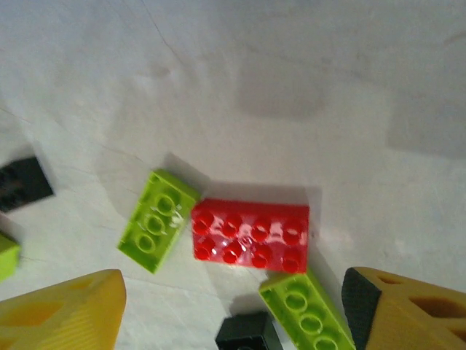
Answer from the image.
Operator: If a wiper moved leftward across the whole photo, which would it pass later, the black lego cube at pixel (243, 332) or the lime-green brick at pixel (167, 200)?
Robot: The lime-green brick.
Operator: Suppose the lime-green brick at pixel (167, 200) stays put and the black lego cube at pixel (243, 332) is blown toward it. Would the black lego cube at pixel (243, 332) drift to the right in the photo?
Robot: No.
